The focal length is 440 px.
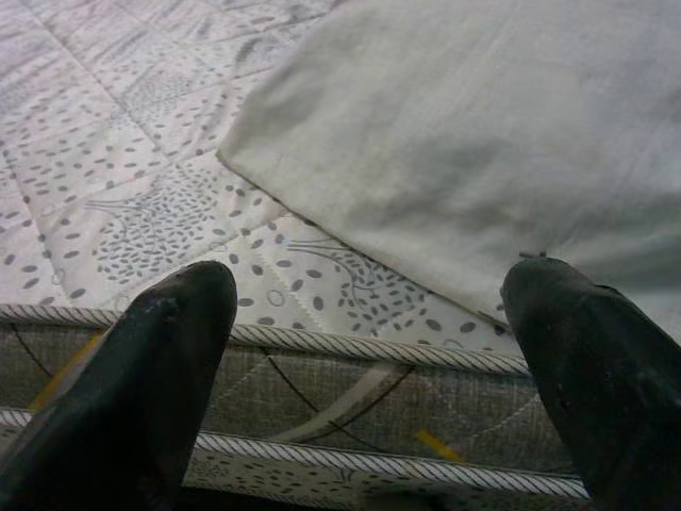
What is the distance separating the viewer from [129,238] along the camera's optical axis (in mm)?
268

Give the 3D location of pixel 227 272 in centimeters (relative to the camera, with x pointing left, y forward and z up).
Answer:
(2.7, 10.2, -0.4)

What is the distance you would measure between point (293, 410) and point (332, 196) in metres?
0.121

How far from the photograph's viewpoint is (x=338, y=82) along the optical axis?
25.4 centimetres

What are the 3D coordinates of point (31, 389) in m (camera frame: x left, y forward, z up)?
(0.172, 0.240, -0.074)

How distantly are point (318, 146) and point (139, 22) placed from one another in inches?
16.51

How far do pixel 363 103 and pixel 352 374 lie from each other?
0.481 ft

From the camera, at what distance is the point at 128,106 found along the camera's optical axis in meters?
0.385

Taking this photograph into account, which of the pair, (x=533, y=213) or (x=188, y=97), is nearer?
(x=533, y=213)

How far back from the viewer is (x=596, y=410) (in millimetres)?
67

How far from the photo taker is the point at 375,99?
0.238m

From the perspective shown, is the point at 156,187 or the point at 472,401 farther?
the point at 156,187

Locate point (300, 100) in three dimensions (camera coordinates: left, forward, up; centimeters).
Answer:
(2.6, 26.8, 9.6)

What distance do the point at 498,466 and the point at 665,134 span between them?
6.87 inches

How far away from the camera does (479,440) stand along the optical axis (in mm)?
220

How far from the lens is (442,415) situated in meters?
0.217

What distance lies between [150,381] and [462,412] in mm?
185

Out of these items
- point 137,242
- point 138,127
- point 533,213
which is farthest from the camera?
point 138,127

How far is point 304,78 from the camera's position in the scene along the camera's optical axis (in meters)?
0.267

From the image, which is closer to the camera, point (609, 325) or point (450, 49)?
point (609, 325)

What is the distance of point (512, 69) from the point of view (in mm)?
195

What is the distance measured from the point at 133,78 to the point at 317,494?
408mm

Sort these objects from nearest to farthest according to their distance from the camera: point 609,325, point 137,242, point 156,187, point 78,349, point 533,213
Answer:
1. point 609,325
2. point 533,213
3. point 78,349
4. point 137,242
5. point 156,187
